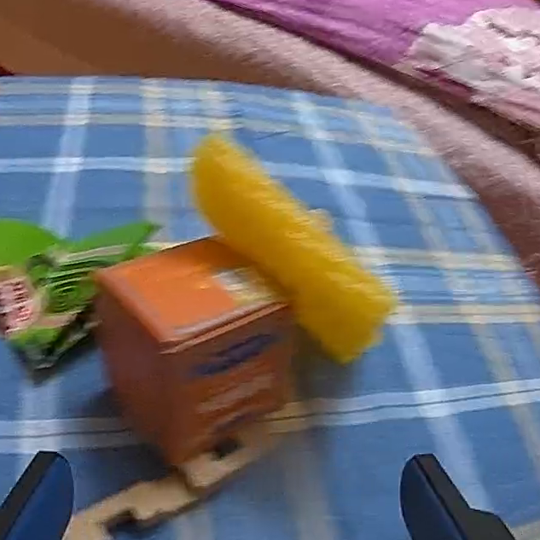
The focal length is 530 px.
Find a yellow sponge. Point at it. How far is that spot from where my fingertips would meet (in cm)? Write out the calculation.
Where the fingertips would meet: pixel (241, 457), depth ≈ 13.1 cm
Yellow sponge: pixel (340, 301), depth ≈ 14.0 cm
Ahead = object depth − fingertip depth = 14.0 − 13.1 = 0.9 cm
Right of the fingertips ≈ 2.7 cm
Down from the fingertips ≈ -4.0 cm
Distance = √(ahead² + right² + down²) = √(0.9² + 2.7² + (-4.0)²) = 4.9 cm
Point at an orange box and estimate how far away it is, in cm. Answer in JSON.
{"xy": [194, 332], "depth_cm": 13.1}
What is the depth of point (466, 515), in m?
0.087
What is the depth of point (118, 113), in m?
0.295
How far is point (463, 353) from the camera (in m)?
0.227
